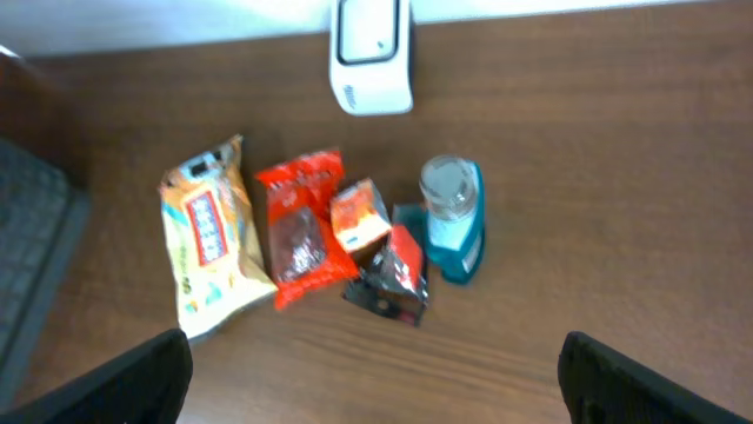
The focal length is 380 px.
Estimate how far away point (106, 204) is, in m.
0.56
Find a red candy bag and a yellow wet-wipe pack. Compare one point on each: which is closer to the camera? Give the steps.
Red candy bag: pixel (312, 264), depth ≈ 38.0 cm
Yellow wet-wipe pack: pixel (224, 282), depth ≈ 42.0 cm
Depths: 38.0 < 42.0
Closer to the camera: red candy bag
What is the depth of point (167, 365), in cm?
8.5
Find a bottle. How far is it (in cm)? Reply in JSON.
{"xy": [451, 174], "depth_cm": 22.7}
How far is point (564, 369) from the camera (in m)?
0.09
